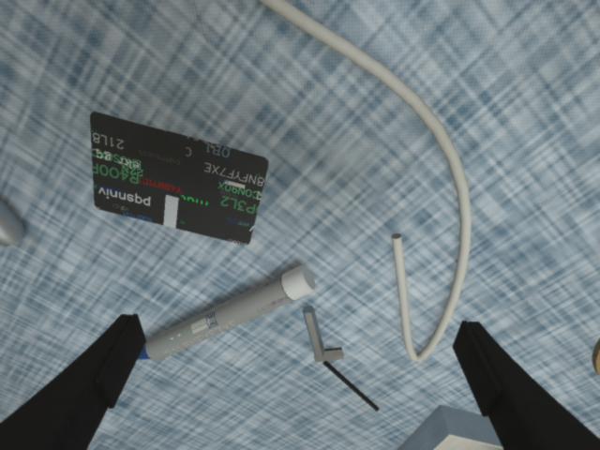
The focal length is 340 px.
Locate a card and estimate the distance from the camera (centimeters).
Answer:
(174, 179), 17.5 centimeters

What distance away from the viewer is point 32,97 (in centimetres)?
15.8

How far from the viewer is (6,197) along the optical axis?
186mm

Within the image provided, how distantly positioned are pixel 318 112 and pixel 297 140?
0.64 inches

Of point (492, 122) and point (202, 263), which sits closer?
point (492, 122)

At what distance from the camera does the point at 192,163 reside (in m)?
0.170

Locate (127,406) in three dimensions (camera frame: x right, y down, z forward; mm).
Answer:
(-144, 151, 284)

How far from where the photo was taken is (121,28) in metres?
0.142

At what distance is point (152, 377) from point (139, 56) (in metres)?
0.226

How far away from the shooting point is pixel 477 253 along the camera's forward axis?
0.628 feet

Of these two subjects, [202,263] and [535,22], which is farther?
[202,263]

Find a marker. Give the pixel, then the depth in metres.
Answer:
(231, 313), 0.203 metres

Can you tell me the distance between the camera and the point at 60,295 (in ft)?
0.729

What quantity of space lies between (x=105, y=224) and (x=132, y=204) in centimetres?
2.4

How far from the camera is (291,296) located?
19.2 centimetres

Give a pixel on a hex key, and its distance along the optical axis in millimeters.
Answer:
(317, 338), 223 millimeters

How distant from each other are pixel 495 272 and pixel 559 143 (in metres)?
0.076

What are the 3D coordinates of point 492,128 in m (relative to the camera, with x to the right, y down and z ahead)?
(0.088, -0.044, 0.156)

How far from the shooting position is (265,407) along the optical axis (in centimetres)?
27.7

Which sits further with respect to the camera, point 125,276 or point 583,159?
point 125,276
